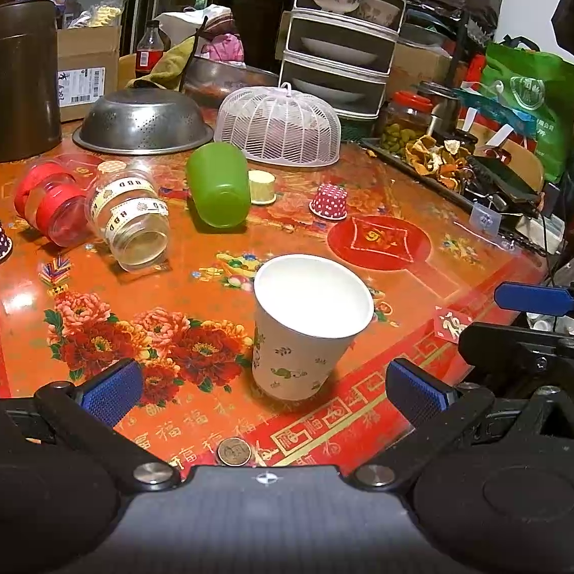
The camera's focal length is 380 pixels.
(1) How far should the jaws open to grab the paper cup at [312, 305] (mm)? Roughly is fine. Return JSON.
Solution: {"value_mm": 60}
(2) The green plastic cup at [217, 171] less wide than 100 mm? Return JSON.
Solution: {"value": true}
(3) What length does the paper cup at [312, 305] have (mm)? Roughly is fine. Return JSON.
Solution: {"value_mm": 91}
